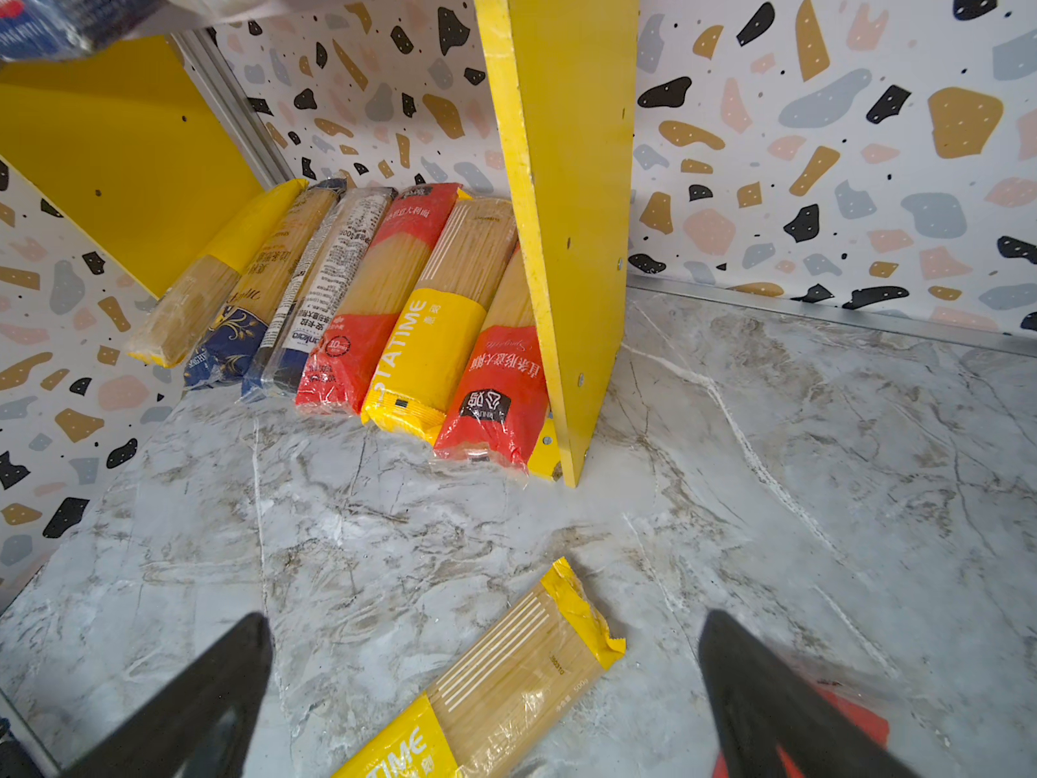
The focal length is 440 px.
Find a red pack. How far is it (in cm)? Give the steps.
Location: (498, 412)
Edges: (461, 381), (545, 415)
Span in the image = √((545 - 461)² + (415 - 381)²) = 91 px
Physical span ≈ 6.7 cm
Depth = focal length × physical span / span in the image = 440 × 6.7 / 91 = 32.4 cm
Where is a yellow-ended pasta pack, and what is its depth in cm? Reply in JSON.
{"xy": [467, 730], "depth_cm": 34.7}
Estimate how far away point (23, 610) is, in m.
0.53
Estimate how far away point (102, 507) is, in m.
0.59
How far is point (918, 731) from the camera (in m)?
0.31
